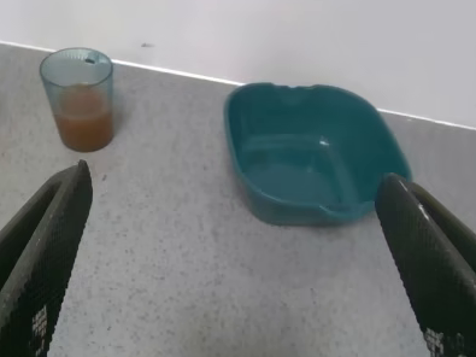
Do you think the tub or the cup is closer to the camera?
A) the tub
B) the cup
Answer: B
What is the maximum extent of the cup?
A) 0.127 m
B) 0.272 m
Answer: A
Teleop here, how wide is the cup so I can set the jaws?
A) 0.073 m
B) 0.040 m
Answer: A
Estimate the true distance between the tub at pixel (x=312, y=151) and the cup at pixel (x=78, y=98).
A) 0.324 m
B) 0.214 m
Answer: A
